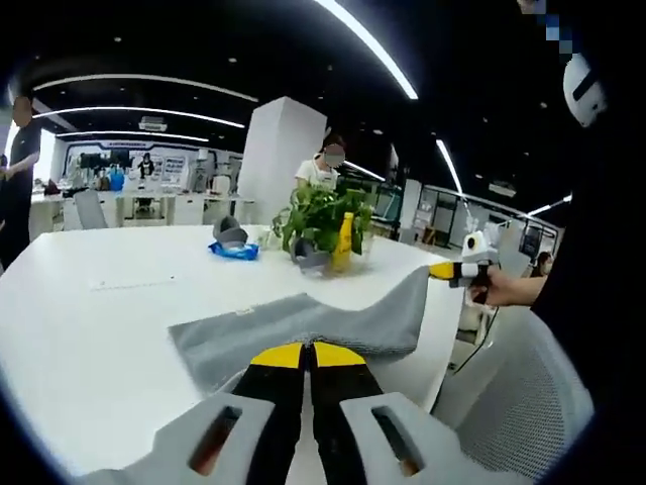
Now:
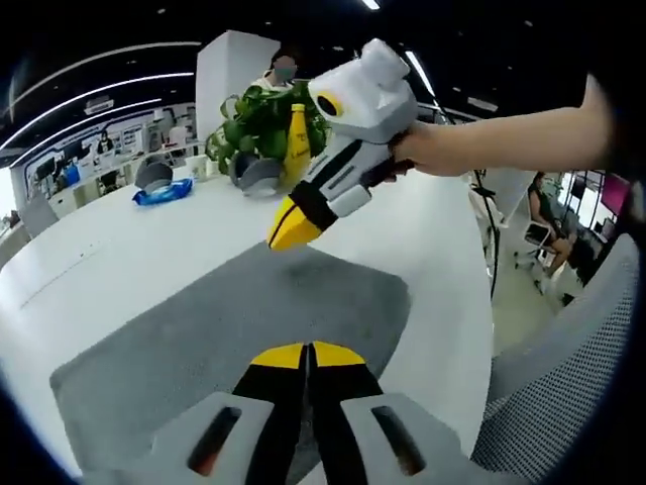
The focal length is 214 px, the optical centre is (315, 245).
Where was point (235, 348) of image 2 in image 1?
hidden
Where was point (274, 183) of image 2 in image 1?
[322, 268]
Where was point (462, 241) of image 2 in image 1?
[443, 322]
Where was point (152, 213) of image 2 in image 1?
[226, 266]
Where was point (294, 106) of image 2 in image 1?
[346, 214]
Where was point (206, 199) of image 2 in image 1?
[270, 267]
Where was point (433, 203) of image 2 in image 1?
[431, 295]
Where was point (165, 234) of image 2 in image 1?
[251, 287]
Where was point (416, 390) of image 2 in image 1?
[398, 382]
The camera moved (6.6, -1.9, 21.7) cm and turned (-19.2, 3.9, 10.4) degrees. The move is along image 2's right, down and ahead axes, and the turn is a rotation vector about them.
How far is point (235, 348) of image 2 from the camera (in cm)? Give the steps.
Match in image 1: hidden, so can't triangulate
Depth ≈ 15.0 cm
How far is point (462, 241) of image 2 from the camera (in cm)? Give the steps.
Match in image 1: (443, 322)
Lens distortion: too large to triangulate
Depth ≈ 32.5 cm
